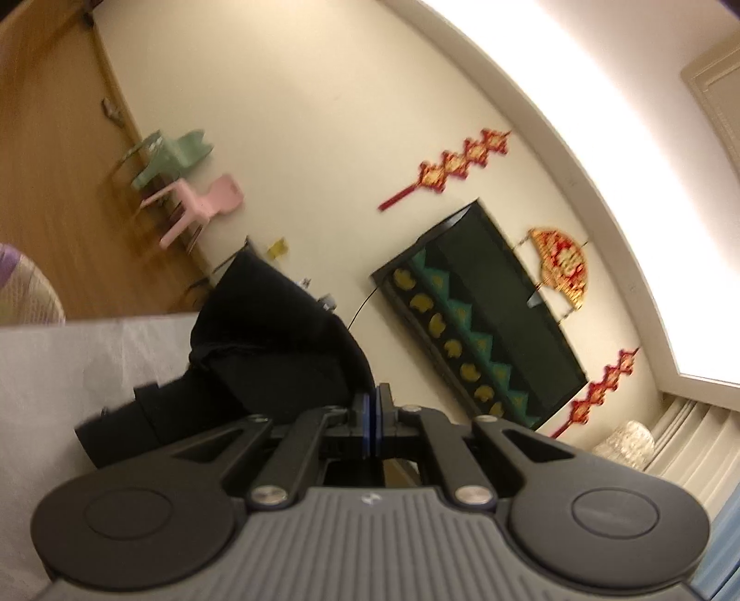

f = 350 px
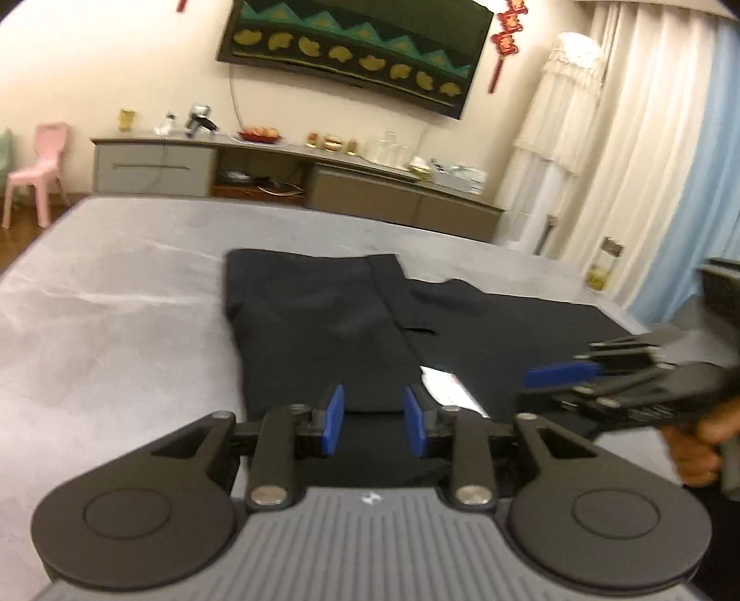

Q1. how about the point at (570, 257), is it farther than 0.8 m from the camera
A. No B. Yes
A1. B

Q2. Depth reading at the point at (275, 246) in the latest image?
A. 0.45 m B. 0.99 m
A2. A

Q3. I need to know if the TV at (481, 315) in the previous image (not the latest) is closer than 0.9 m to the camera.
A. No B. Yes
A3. A

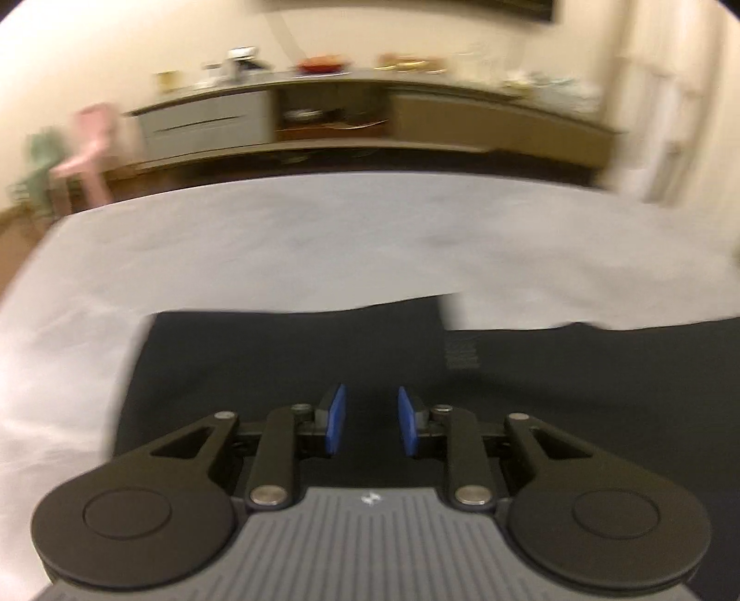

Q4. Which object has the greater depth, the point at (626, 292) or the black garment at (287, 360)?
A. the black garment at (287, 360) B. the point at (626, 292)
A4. B

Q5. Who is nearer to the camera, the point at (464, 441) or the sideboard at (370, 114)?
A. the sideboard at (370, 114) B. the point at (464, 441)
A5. B

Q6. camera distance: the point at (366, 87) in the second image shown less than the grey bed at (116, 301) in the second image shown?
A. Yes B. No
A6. B

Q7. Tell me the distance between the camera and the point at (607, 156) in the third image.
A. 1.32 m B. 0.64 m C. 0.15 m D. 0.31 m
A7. A

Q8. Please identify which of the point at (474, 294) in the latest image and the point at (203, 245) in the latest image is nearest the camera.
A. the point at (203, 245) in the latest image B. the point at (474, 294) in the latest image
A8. B

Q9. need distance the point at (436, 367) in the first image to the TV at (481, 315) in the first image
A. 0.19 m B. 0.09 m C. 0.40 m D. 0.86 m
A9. C

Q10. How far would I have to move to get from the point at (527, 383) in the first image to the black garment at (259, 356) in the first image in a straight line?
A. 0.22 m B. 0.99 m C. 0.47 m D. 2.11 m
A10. D

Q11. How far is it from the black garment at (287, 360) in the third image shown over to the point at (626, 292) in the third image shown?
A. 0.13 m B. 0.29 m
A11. B

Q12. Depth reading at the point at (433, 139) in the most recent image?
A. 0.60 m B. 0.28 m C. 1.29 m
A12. C

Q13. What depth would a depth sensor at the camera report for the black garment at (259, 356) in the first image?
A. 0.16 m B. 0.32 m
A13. A

